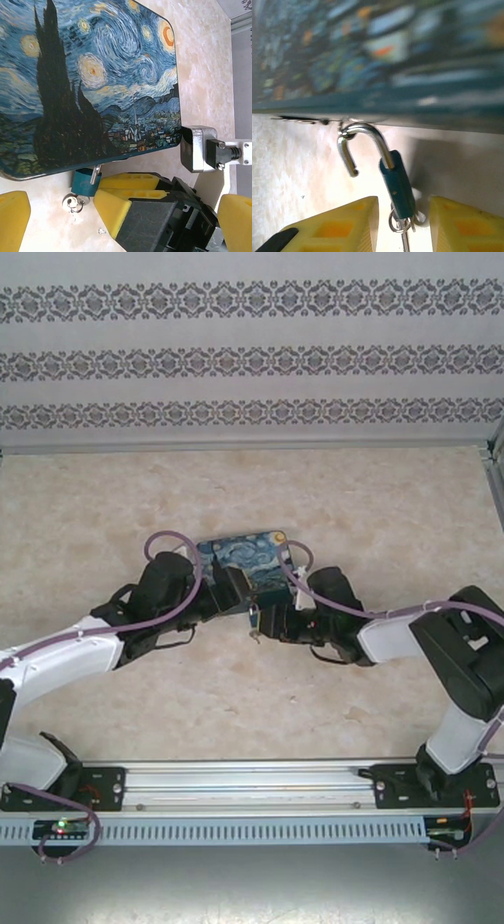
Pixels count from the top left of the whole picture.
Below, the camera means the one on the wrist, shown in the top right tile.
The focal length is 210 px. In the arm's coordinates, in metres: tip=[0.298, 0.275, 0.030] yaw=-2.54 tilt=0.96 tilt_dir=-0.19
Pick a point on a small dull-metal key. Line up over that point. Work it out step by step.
Small dull-metal key: pixel (404, 233)
Spot straight below the gripper: (404, 206)
Error right in the picture ≈ -0.019 m
Error up in the picture ≈ -0.020 m
Picture right, in the arm's axes = (cos(yaw), sin(yaw)) = (cos(-2.54), sin(-2.54)) = (-0.824, -0.566)
Picture up, in the arm's axes = (-sin(yaw), cos(yaw)) = (0.566, -0.824)
Move = error right × picture right + error up × picture up = -0.019 × (-0.824, -0.566) + (-0.020) × (0.566, -0.824) = (0.004, 0.027) m
New position = tip + move = (0.298, 0.275) + (0.004, 0.027) = (0.302, 0.302) m
Distance to move = √(0.004² + 0.027²) = 0.027 m
Lined up before the move (within 0.02 m)? 0.027 ≥ 0.02, so no
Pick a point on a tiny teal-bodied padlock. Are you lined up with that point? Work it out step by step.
Tiny teal-bodied padlock: pixel (397, 185)
Spot straight below the gripper: (404, 206)
Error right in the picture ≈ 0.001 m
Error up in the picture ≈ 0.009 m
Picture right, in the arm's axes = (cos(yaw), sin(yaw)) = (cos(-2.54), sin(-2.54)) = (-0.824, -0.566)
Picture up, in the arm's axes = (-sin(yaw), cos(yaw)) = (0.566, -0.824)
Move = error right × picture right + error up × picture up = 0.001 × (-0.824, -0.566) + 0.009 × (0.566, -0.824) = (0.004, -0.008) m
New position = tip + move = (0.298, 0.275) + (0.004, -0.008) = (0.302, 0.267) m
Distance to move = √(0.004² + (-0.008)²) = 0.009 m
Lined up (within 0.02 m)? 0.009 < 0.02, so yes
